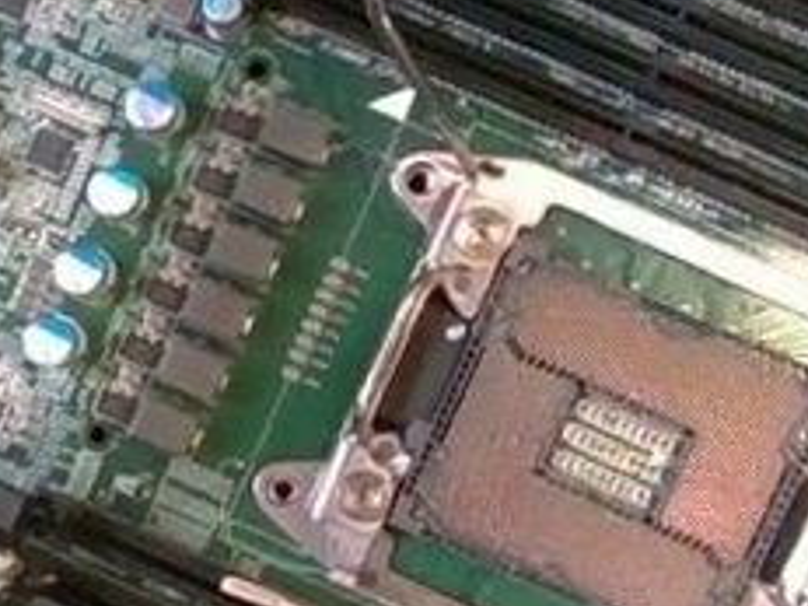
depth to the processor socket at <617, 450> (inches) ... 9
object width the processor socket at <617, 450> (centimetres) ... 6
